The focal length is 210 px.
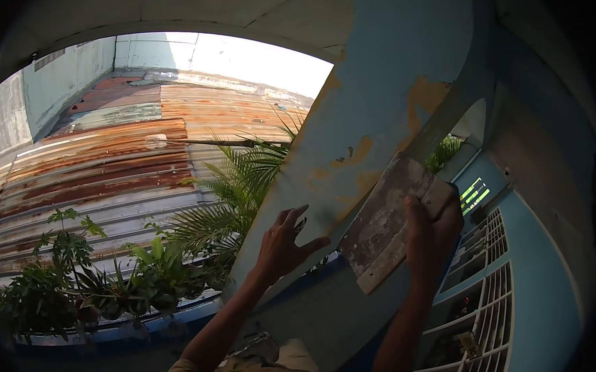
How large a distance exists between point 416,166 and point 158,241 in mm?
1334

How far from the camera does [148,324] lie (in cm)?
94.1

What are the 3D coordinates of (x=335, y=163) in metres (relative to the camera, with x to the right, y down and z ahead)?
(0.073, -0.044, 0.404)

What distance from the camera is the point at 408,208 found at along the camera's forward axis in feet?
0.772

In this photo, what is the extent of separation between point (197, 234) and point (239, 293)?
0.738m

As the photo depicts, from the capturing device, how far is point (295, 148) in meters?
0.490

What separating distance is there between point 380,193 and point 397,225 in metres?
0.058

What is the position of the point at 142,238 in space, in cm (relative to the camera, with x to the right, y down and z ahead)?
(-208.5, 66.6, 217.5)

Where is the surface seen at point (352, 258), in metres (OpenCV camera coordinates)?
(0.091, 0.118, 0.323)

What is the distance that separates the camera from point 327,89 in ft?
1.267

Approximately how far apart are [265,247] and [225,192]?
1.056 m

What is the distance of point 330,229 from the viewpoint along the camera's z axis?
0.445 metres

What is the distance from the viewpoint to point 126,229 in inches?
77.68

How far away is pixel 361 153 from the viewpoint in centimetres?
35.9

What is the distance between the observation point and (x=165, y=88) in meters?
4.710

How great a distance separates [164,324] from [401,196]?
1.618 metres

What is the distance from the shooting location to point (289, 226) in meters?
0.376
